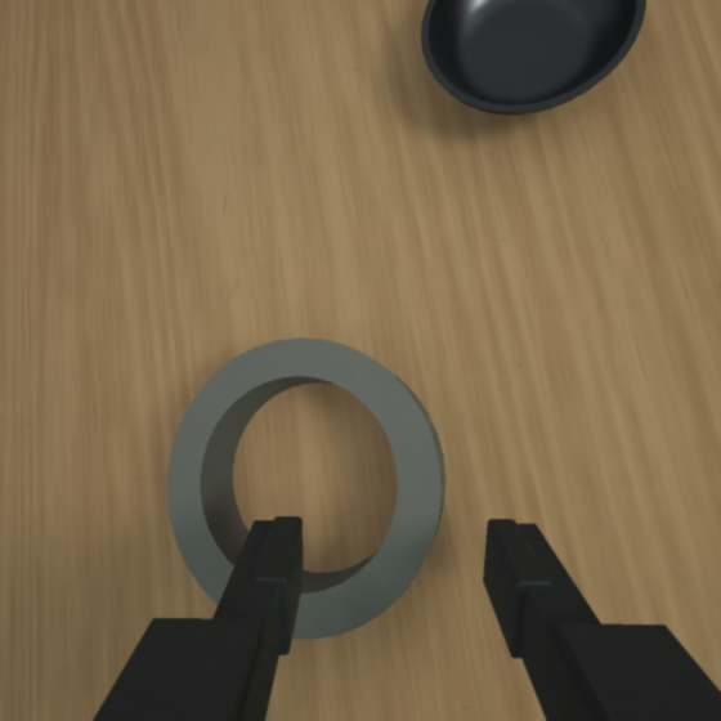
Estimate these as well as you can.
Prompt: How far apart are the spot at pixel (74, 196) and the bowl @ (525, 49) in real space, point to point?
Response: 232 mm

Prompt: camera to the bowl @ (525, 49) distance pls
Response: 185 mm

Prompt: Estimate how far from the lens the spot at pixel (74, 196) is.
Response: 240 mm

Prompt: Can you tell how far the spot at pixel (670, 264) is from the camera?
Response: 164 mm

Prompt: How far are the spot at pixel (155, 296) and the spot at pixel (484, 605) from each other?
Response: 196 mm

